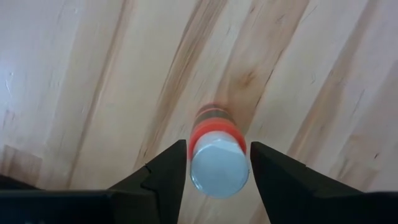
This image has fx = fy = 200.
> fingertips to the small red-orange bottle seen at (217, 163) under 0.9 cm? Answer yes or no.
no
